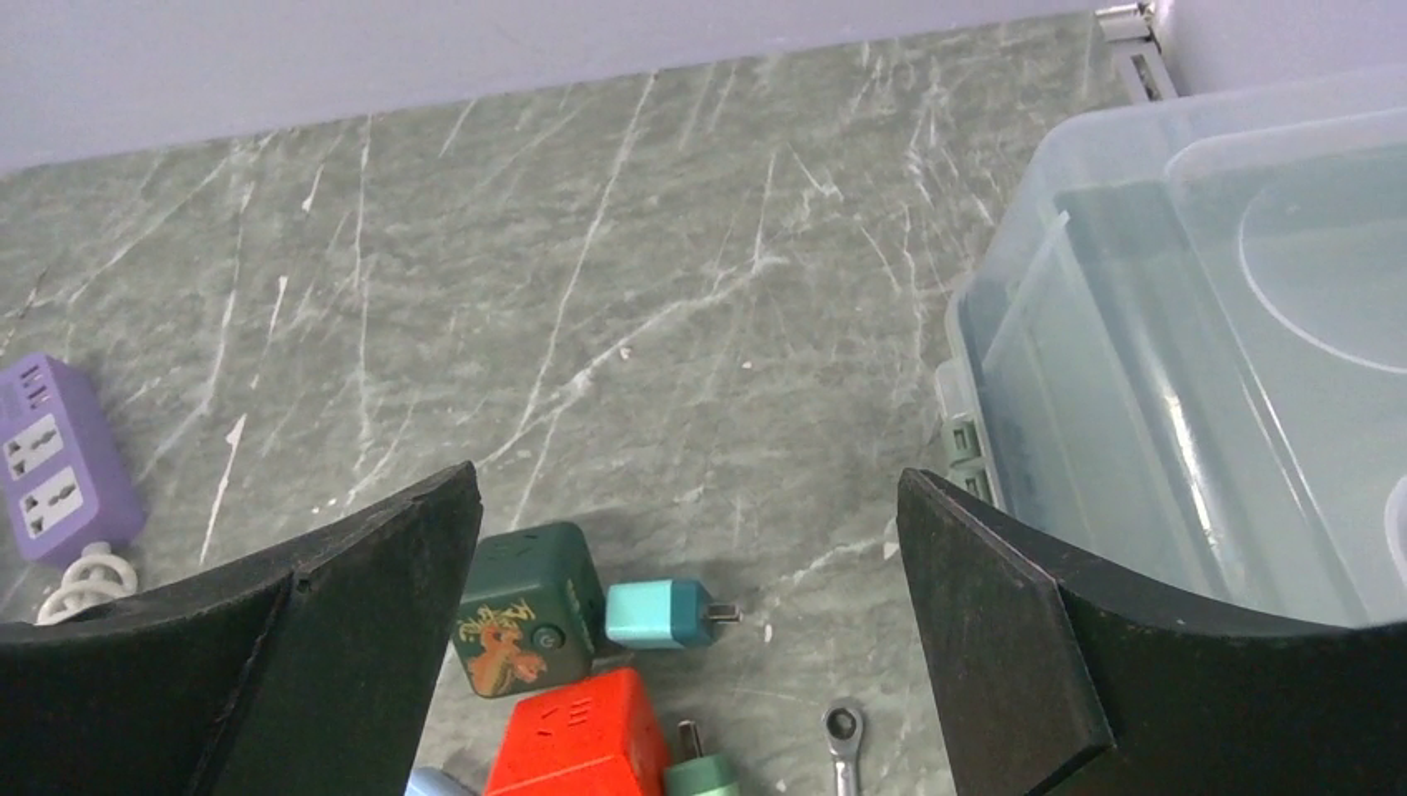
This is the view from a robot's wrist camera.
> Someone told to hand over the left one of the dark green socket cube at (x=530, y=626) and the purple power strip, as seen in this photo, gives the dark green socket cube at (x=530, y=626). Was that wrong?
yes
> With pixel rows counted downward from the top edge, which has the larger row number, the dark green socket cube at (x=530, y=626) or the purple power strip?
the dark green socket cube
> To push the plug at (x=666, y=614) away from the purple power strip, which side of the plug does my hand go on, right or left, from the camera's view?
left
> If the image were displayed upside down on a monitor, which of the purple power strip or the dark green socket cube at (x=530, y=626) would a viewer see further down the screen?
the purple power strip
